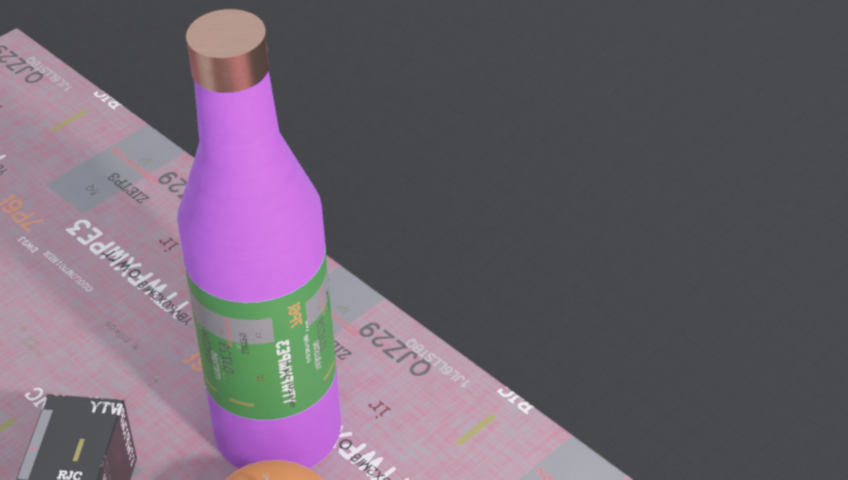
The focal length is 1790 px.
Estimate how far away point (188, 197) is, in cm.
72.7
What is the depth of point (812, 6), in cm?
235.5
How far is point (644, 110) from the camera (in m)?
2.213
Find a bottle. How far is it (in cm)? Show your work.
Location: (255, 259)
Endpoints: (182, 247), (323, 233)
Apparent size = √((323 - 182)² + (247 - 233)²) = 142 px
Actual size ≈ 5.8 cm
Depth = focal length · actual size / apparent size = 1790 · 5.8 / 142 = 73.1 cm
